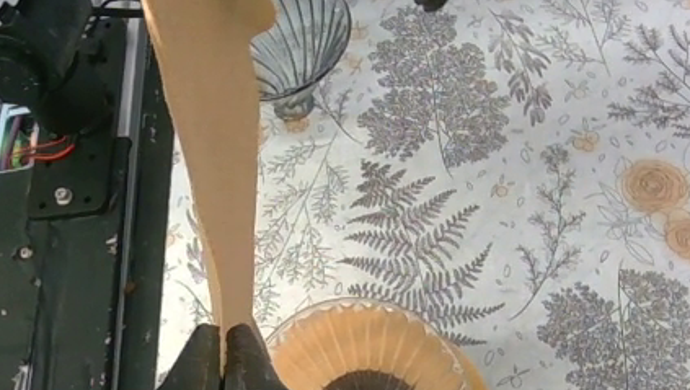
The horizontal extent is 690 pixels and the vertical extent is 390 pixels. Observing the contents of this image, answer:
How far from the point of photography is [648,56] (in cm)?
54.6

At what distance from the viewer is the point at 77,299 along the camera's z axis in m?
0.503

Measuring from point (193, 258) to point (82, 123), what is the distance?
0.505 feet

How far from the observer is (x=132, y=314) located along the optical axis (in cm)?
49.8

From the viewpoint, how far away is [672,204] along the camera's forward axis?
0.489 meters

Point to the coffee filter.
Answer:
[212, 163]

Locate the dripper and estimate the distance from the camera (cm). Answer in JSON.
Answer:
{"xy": [379, 384], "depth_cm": 36.1}

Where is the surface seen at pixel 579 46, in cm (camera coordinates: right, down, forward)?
(16.7, -10.7, 55.8)

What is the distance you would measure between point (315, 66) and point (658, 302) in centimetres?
27.5

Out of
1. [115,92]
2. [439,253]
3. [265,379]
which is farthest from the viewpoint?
[115,92]

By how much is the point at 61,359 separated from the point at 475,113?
1.152 ft

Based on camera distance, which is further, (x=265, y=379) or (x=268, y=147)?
(x=268, y=147)

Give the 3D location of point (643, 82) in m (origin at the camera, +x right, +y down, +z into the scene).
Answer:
(0.203, -0.077, 0.536)

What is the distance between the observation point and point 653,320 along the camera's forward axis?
45.4cm

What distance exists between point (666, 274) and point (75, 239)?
0.410m

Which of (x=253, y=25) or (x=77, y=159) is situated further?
(x=77, y=159)

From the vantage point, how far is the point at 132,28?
2.061ft

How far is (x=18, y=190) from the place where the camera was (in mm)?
558

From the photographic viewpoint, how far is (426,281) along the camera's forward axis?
482 mm
